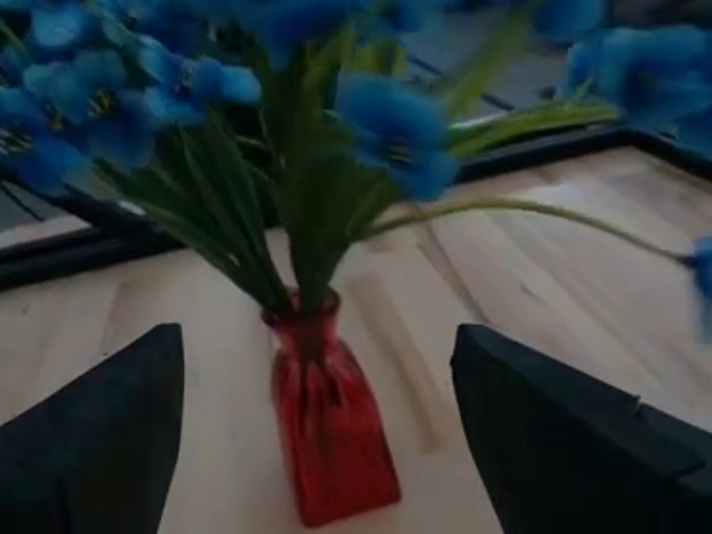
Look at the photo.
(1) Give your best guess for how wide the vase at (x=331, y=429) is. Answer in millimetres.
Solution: Approx. 46 millimetres
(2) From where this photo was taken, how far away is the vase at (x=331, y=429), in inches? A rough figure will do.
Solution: Approx. 11 inches
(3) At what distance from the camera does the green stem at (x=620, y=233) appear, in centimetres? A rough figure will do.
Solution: Approx. 48 centimetres
